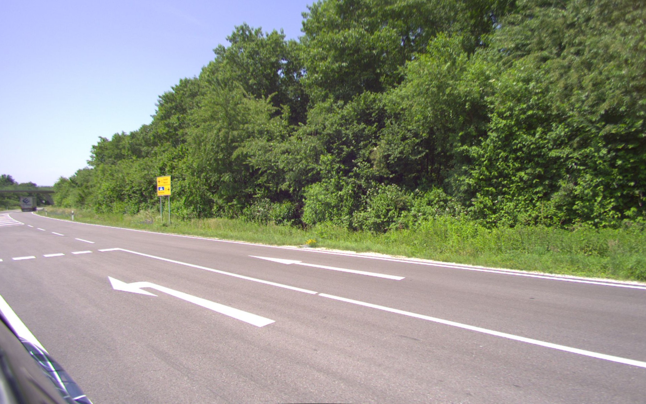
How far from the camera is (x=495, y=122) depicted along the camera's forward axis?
1203 cm

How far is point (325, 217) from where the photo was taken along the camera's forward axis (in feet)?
55.3

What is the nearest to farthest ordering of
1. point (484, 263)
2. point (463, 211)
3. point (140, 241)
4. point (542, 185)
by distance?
point (484, 263)
point (542, 185)
point (463, 211)
point (140, 241)

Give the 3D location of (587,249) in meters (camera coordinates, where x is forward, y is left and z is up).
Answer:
(8.31, -6.67, -1.16)

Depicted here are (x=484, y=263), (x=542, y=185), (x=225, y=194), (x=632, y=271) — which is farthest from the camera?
(x=225, y=194)

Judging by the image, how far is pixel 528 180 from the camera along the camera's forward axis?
37.1 ft

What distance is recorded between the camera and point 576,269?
7486 millimetres

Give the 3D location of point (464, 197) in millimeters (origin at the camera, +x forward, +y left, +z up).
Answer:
(12981, -5673, 123)

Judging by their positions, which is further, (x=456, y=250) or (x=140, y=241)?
(x=140, y=241)

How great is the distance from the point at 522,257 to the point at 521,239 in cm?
113

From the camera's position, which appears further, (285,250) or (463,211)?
(463,211)

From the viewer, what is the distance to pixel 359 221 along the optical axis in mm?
15896

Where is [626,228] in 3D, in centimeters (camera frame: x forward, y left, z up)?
(876, -804, -70)

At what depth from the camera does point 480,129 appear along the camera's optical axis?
12.6 metres

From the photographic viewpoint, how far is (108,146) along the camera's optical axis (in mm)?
79065

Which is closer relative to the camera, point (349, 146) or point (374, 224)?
point (374, 224)

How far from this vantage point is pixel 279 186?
2053 cm

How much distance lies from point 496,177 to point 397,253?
459 cm

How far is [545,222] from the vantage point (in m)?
10.9

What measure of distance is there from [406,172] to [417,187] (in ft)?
2.78

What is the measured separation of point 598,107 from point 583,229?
3489 millimetres

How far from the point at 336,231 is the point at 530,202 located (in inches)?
277

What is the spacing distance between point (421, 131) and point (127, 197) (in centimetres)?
3625
